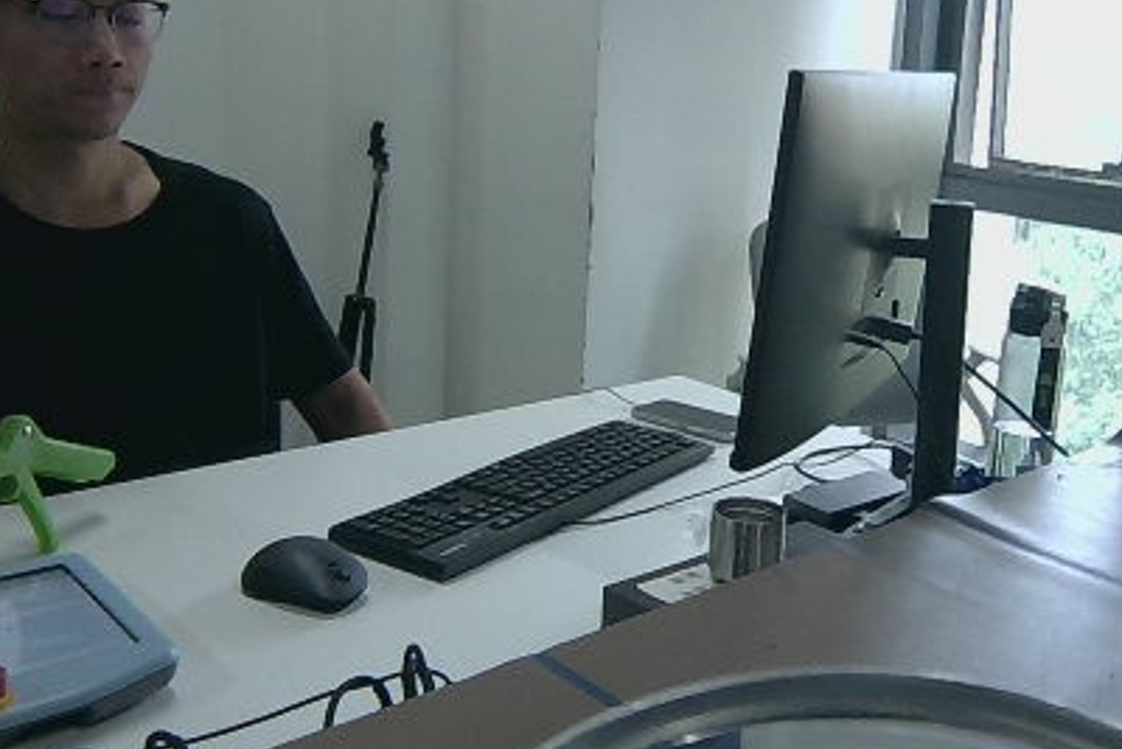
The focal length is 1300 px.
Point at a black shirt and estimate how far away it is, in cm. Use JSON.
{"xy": [152, 338], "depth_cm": 140.3}
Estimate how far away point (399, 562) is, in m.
1.127
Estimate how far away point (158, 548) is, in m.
1.132
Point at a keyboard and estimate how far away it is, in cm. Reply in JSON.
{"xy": [458, 525], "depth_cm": 118.4}
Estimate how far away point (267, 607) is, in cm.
103.8
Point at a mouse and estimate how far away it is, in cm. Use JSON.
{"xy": [295, 570], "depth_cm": 104.9}
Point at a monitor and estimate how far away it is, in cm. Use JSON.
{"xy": [862, 253], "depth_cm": 118.2}
